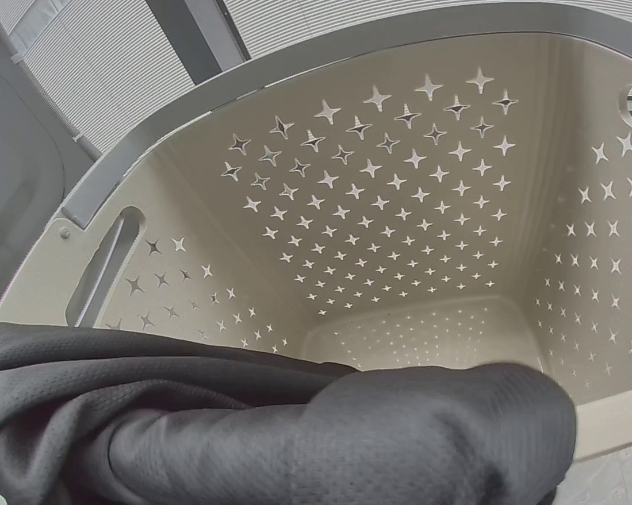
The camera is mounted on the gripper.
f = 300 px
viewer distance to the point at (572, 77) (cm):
15.8
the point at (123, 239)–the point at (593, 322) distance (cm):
39.7
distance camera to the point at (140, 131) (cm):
23.2
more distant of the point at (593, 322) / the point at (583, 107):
point at (593, 322)
